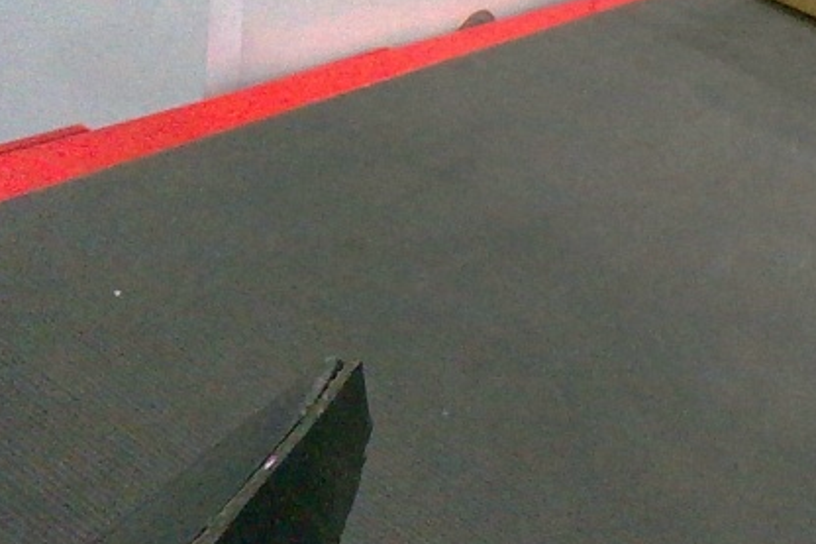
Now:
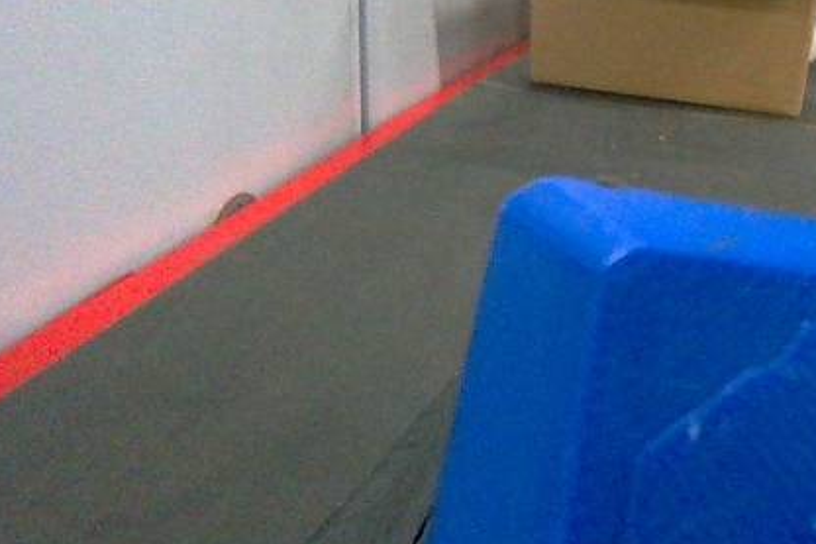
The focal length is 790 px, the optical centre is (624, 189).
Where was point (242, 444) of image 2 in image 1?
[471, 221]
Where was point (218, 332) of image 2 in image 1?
[457, 122]
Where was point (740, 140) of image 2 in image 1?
out of view
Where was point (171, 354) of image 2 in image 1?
[417, 126]
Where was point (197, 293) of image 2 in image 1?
[441, 83]
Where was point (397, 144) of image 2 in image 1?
[627, 12]
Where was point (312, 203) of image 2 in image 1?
[547, 39]
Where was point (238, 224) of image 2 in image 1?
[479, 36]
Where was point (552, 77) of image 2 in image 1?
out of view
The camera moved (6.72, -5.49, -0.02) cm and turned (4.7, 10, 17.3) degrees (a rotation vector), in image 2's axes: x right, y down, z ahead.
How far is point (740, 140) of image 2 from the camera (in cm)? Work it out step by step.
Same point in image 1: out of view, so can't triangulate
Depth ≈ 119.4 cm
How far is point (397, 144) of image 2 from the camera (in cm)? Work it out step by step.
Same point in image 1: (627, 12)
Lens distortion: small
With the camera's turn undone = (627, 12) rotated by (-4.7, -10, -17.3) degrees = (447, 103)
Parallax in x = 447 - 397 = 50 px
Pixels from centre = 447 - 624 = -177 px
Depth = (focal length · move right - pixels from centre · move ahead) / parallax = (790 · 6.72 - (-177) · (-0.02)) / 50 = (5308.8 - 3.54) / 50 = 5305.26 / 50 = 106.1 cm
